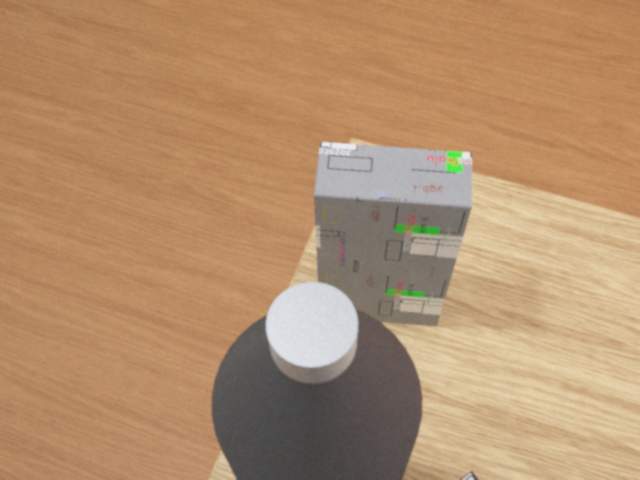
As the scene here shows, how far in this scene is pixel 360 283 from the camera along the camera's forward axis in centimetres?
53.6

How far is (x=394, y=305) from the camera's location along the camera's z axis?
562mm

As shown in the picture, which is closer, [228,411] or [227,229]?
[228,411]

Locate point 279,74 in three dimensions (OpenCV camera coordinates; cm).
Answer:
(-9.9, -40.4, 188.1)

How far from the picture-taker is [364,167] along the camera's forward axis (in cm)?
45.1

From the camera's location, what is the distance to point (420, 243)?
18.85 inches

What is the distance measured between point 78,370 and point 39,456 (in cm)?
17.4

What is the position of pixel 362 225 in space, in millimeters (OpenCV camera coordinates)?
(26, -9, 467)

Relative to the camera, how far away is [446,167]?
1.477 ft

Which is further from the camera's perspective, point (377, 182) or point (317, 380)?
point (377, 182)

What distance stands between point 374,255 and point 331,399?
0.774 ft

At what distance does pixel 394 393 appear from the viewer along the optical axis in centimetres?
29.6

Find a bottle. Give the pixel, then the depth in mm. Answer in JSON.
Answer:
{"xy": [317, 393], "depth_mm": 266}

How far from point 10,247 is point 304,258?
1.224 meters

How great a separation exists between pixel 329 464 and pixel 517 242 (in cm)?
38.0

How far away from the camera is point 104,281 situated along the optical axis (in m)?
1.611

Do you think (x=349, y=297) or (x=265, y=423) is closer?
(x=265, y=423)

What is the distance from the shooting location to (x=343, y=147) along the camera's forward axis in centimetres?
45.9
